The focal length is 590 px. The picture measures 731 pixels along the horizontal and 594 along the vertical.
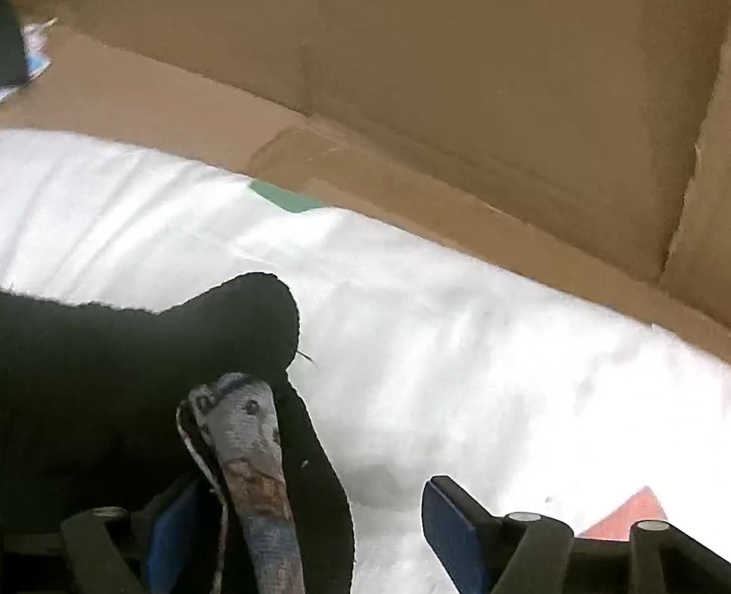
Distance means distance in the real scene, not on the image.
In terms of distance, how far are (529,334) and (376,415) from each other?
2.67 inches

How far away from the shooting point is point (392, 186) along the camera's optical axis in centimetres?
29.4

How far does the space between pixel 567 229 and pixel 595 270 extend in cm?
2.2

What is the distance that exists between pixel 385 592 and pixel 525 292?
129mm

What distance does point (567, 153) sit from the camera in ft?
0.744

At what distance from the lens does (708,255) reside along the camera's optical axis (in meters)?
0.204

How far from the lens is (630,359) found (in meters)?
0.212

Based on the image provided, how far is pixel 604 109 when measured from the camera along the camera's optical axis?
0.656ft

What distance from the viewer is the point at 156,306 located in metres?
0.244

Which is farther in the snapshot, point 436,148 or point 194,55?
point 194,55

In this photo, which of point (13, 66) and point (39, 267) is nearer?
point (39, 267)

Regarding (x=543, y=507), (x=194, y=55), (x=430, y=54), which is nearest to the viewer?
(x=543, y=507)

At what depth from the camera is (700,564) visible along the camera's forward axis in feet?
0.233

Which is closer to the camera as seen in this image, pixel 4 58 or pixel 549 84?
pixel 549 84

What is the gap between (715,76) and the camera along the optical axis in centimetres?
15.6

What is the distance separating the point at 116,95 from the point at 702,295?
0.386 m

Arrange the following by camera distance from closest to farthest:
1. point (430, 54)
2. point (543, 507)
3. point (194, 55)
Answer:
point (543, 507)
point (430, 54)
point (194, 55)

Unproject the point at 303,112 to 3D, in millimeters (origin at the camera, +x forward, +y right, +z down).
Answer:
(334, -35, -108)

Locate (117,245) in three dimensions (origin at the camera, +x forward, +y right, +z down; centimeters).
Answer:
(26.5, -11.7, -2.6)

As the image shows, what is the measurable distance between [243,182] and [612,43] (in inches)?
7.30

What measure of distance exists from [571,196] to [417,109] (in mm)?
83

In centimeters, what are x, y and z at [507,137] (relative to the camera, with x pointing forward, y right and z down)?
(24.6, 6.1, -6.9)

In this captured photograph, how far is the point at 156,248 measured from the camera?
0.262 m
